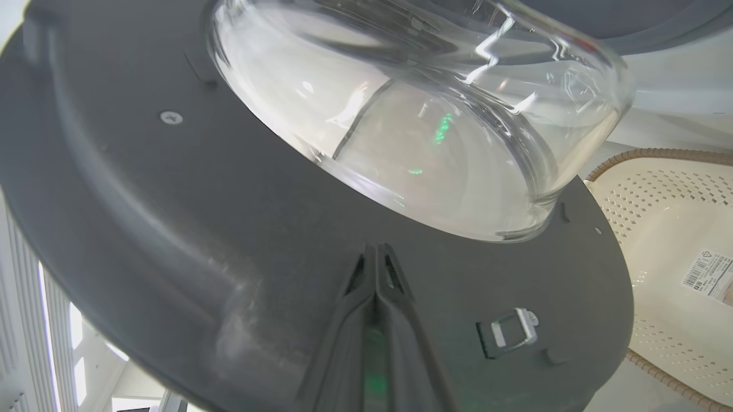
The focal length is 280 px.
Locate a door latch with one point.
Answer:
(510, 337)

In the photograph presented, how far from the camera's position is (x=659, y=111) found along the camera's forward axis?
263 mm

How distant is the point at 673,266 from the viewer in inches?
14.72

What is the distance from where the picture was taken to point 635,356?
0.30 meters

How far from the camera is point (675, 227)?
358mm

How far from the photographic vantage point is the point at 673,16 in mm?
193

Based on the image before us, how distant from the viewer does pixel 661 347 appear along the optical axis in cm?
31.6

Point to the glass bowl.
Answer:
(412, 115)

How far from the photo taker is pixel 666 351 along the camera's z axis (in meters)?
0.31
